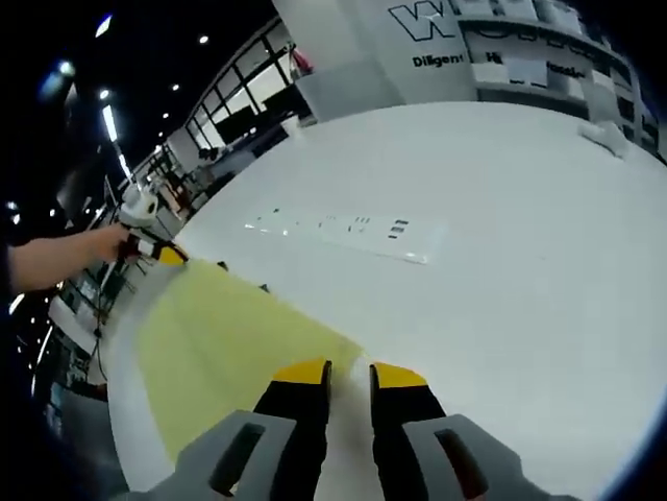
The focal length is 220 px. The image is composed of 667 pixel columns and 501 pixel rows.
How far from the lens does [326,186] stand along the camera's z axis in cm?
31.3

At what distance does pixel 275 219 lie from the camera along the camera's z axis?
0.303 m

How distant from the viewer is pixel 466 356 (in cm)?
10.7

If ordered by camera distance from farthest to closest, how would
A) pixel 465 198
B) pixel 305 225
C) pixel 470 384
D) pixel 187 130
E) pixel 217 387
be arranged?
pixel 187 130 > pixel 305 225 > pixel 465 198 > pixel 217 387 > pixel 470 384

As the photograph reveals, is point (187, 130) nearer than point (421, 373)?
No

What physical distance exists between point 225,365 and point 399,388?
0.511 feet

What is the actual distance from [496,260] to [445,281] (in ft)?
0.147

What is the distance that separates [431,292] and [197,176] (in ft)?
16.510

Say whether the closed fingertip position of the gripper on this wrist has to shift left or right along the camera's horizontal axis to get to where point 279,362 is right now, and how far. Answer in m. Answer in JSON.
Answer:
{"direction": "left", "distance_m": 0.060}

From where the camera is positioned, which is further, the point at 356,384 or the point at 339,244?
the point at 339,244

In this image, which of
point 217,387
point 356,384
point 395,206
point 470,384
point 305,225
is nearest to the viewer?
point 470,384

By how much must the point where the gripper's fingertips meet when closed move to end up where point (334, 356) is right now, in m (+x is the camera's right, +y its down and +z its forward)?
(-0.019, 0.007, 0.009)

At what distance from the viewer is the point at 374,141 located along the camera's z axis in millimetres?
386

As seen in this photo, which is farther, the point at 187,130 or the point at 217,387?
the point at 187,130

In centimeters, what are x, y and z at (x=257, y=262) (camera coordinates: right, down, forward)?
(-10.5, 0.1, 24.9)

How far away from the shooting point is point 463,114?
0.372 meters

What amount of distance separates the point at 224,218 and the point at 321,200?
264 mm

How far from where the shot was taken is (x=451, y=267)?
15.0cm

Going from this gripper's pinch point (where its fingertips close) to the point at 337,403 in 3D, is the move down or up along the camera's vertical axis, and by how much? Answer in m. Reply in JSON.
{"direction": "down", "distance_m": 0.031}

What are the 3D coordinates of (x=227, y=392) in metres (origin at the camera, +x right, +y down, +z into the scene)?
(-0.097, 0.107, 0.138)

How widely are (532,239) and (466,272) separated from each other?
7.1 cm

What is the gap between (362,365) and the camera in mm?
128

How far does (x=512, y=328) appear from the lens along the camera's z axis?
0.338 feet

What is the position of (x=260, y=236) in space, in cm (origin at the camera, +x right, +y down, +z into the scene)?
(-12.0, -3.5, 29.0)

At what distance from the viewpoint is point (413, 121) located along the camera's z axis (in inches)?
16.31

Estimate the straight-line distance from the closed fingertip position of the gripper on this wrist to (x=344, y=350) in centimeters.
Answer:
1.6

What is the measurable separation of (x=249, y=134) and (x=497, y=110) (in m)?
2.750
